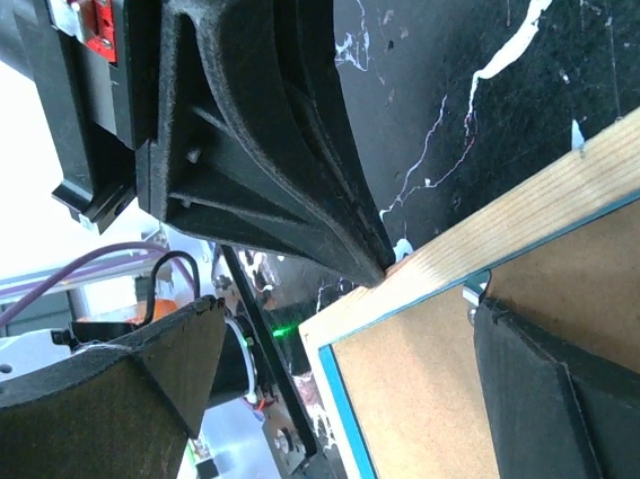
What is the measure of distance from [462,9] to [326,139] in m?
0.059

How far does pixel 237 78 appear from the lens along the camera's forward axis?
0.335 ft

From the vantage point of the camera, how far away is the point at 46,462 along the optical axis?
0.070m

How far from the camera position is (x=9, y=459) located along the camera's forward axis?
0.208ft

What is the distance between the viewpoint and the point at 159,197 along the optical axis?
0.503 feet

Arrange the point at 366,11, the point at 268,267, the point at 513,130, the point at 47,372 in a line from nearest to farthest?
the point at 47,372 < the point at 513,130 < the point at 366,11 < the point at 268,267

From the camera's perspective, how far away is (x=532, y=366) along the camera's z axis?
92 millimetres

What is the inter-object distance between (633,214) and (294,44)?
0.288 feet

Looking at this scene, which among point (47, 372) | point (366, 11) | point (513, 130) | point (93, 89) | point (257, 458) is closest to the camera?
point (47, 372)

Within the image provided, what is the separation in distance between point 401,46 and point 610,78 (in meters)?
0.083

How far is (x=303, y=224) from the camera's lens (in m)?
0.159

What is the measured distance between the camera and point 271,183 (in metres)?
0.149

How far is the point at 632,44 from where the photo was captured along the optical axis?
103 mm

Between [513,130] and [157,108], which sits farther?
[513,130]

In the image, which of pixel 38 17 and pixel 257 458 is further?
pixel 257 458

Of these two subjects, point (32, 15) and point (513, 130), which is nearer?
point (32, 15)

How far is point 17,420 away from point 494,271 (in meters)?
0.118

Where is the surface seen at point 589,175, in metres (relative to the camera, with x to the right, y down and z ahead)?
(0.058, -0.014, 0.099)

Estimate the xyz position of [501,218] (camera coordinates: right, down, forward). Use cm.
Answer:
(4.7, -0.6, 12.3)

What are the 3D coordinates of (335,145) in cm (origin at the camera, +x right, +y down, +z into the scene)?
(0.5, -2.8, 14.6)

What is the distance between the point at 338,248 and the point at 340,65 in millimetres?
93

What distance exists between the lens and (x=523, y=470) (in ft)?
0.321

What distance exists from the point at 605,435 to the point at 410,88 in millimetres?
139
